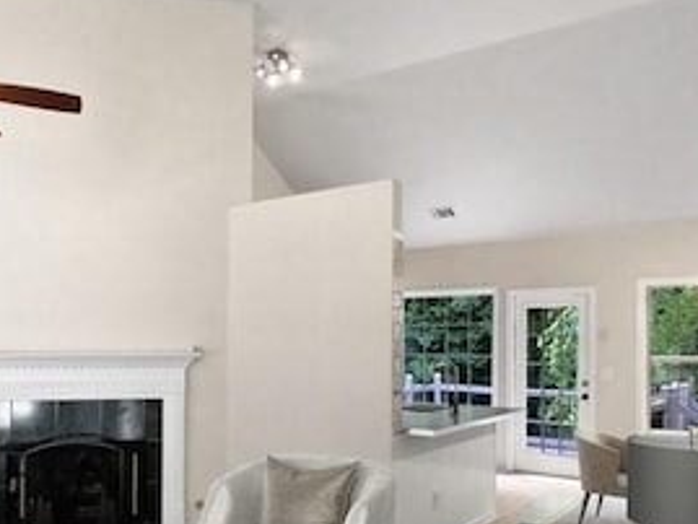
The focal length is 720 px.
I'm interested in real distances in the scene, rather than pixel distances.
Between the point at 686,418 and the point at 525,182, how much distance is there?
2831 mm

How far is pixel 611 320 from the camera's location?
7604mm

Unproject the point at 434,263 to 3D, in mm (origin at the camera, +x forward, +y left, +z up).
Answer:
(8681, -954, -57)

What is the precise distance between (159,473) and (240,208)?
184 centimetres

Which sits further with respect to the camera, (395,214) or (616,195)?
(616,195)

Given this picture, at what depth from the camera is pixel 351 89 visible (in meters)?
6.18

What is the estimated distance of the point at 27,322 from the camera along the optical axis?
4.49 meters

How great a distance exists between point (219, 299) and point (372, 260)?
1.27 m

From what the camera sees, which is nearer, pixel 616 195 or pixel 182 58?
pixel 182 58

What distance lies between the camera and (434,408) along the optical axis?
5462mm

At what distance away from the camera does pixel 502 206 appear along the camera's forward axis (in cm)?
752

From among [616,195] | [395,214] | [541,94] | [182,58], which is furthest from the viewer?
[616,195]

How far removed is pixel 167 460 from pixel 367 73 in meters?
3.38

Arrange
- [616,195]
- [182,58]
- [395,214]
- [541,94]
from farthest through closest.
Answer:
1. [616,195]
2. [541,94]
3. [182,58]
4. [395,214]

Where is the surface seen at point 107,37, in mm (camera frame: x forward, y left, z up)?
(4823, 1631, 1474)

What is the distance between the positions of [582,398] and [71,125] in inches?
225

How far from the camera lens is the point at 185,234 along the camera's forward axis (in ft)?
15.9

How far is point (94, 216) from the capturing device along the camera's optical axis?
4.68m

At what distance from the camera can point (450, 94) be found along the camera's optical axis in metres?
6.13

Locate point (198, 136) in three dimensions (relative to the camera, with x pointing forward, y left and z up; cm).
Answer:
(495, 106, 84)

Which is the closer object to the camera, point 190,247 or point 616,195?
point 190,247

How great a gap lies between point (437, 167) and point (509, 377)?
8.63ft

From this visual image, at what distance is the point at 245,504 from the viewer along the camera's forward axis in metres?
3.27
